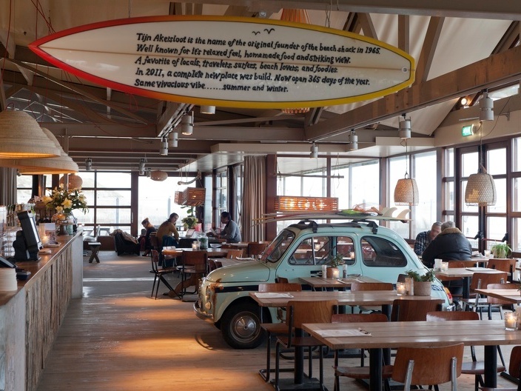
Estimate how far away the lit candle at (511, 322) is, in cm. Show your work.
Opposite edges: (510, 311), (510, 330)
Physical size ≈ 14.1 cm
Size in pixels = 330 − 311 = 19 px
Focal length ≈ 650 px
Distance = focal length × physical size ÷ size in pixels = 650 × 14.1 ÷ 19 = 482.4 cm
